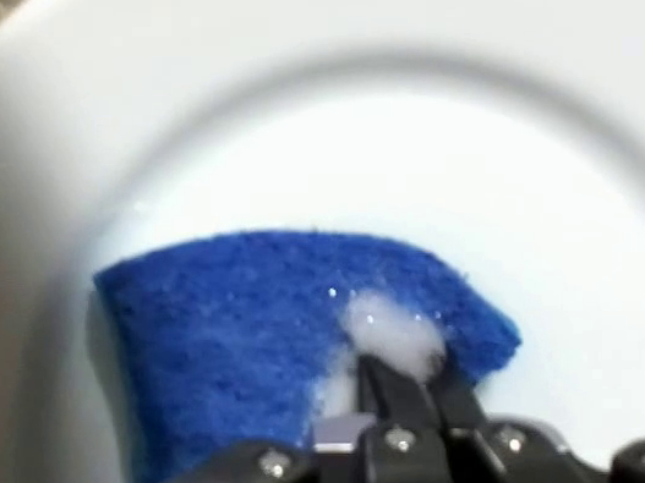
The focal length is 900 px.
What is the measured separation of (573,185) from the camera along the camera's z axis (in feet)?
0.614

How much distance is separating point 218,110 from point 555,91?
0.215 ft

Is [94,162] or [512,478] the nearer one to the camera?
[512,478]

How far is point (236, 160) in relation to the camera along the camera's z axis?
0.570 ft

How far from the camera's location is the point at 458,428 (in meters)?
0.138

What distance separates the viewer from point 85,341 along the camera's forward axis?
170 millimetres

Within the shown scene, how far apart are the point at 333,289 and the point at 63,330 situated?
52 millimetres

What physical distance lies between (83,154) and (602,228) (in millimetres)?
104

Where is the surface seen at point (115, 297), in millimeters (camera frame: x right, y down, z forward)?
(-39, 11, 167)

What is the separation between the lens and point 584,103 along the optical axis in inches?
7.21

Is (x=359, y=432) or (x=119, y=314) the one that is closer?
(x=359, y=432)

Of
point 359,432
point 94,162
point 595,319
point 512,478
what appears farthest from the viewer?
point 595,319

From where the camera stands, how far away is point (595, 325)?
0.188 metres

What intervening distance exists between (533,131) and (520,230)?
20 millimetres

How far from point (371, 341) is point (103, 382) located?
0.173ft

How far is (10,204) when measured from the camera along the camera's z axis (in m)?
0.159

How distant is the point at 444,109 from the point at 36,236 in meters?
0.083

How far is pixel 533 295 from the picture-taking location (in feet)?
0.612

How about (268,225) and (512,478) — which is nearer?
(512,478)

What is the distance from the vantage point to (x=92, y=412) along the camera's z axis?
0.558ft

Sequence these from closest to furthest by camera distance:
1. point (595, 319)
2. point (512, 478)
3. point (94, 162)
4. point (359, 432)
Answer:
point (512, 478) → point (359, 432) → point (94, 162) → point (595, 319)

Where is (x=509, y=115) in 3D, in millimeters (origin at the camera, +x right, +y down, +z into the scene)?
(36, -25, 184)

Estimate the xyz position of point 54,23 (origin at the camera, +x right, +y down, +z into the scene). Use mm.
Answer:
(-47, -38, 157)
